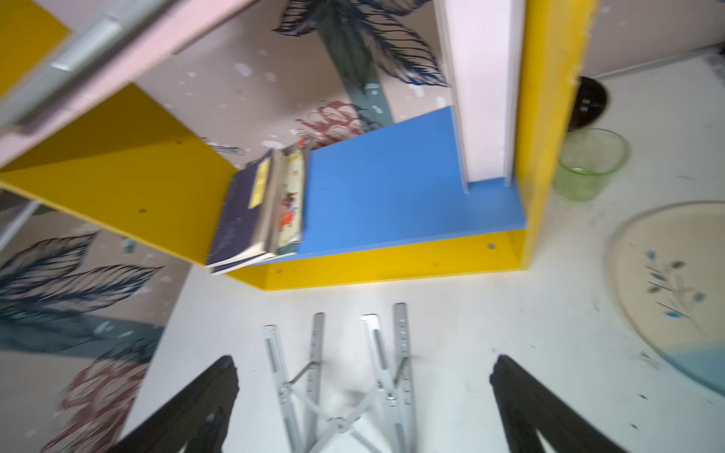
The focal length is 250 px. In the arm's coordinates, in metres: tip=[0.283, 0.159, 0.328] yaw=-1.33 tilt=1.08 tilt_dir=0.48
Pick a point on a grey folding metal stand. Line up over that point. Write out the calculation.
Grey folding metal stand: pixel (391, 390)
Spot straight below the gripper: (459, 389)
Gap right in the picture ≈ -0.072 m
Gap up in the picture ≈ -0.002 m
Picture right, in the arm's axes = (cos(yaw), sin(yaw)) = (cos(-1.33), sin(-1.33)) = (0.238, -0.971)
Picture up, in the arm's axes = (-sin(yaw), cos(yaw)) = (0.971, 0.238)
Move = gap right · picture right + gap up · picture up = -0.072 · (0.238, -0.971) + (-0.002) · (0.971, 0.238) = (-0.019, 0.069) m
Goal = tip + move = (0.283, 0.159) + (-0.019, 0.069) = (0.264, 0.228) m
Length of the move = √((-0.019)² + 0.069²) = 0.072 m
Lined up to begin with (within 0.02 m)? 0.072 ≥ 0.02, so no
